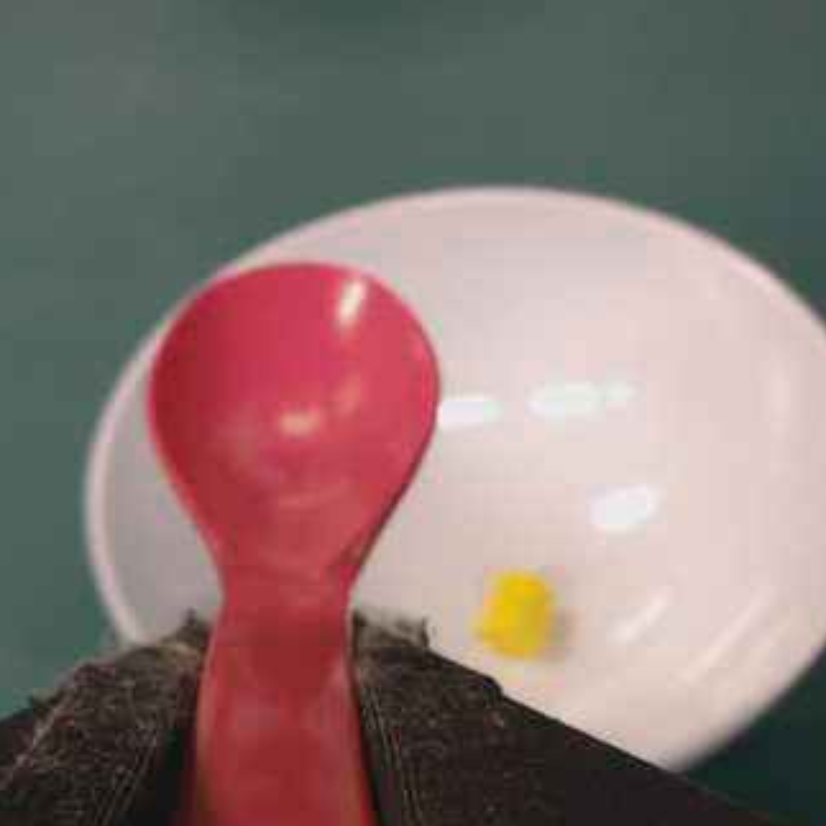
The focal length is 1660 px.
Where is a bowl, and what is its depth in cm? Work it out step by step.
Position in the image: (658, 448)
Edge pixels: (428, 621), (666, 219)
Size in the image = √((666 − 428)² + (621 − 219)²) = 467 px
Actual size ≈ 10.1 cm
Distance from the camera = focal length × actual size / size in the image = 1660 × 10.1 / 467 = 35.9 cm
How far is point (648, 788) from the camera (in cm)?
10.7
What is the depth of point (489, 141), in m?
0.480
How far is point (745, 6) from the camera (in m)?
0.506
